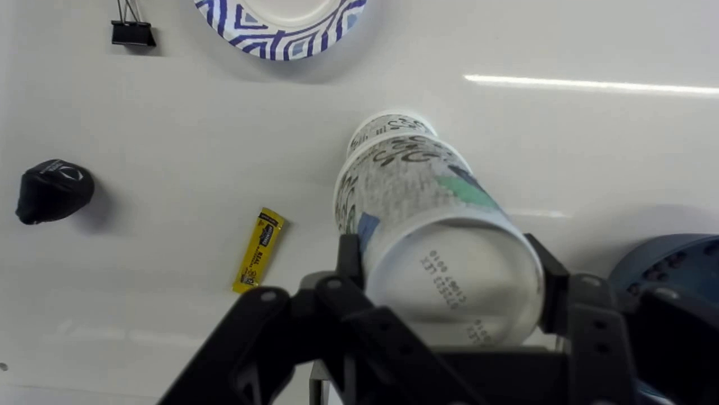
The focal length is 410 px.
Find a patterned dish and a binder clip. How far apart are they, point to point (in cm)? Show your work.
Patterned dish: pixel (276, 37), depth ~ 34.2 cm
Binder clip: pixel (131, 31), depth ~ 36.1 cm
Difference in the image plane ~ 13.1 cm
Depth difference = 36.1 - 34.2 = 1.9 cm
Distance = sqrt(difference in the image plane**2 + depth difference**2) = sqrt(13.1**2 + 1.9**2) = 13.2 cm
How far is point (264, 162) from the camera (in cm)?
40.8
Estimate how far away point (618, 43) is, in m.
0.342
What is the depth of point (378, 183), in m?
0.176
